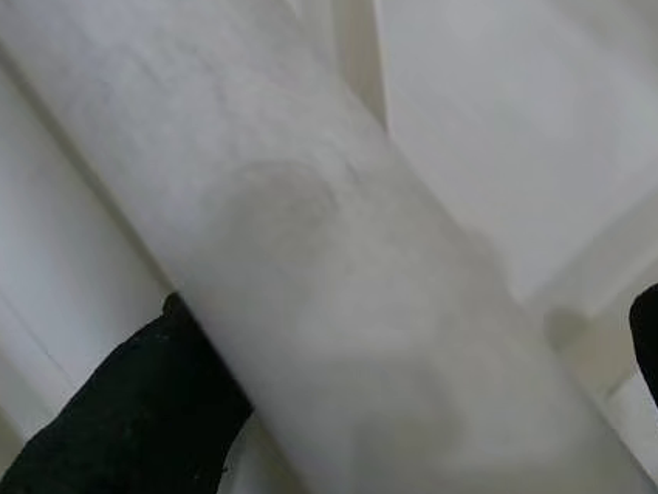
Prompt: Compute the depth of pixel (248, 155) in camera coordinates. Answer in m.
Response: 0.081 meters.

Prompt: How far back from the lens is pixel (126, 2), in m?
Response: 0.089 meters.

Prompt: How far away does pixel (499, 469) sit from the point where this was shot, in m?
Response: 0.069 meters.

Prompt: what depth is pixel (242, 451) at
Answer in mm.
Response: 93 millimeters.

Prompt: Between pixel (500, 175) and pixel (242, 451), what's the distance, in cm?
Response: 10.0 centimeters.

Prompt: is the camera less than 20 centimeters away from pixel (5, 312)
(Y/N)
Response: Y.

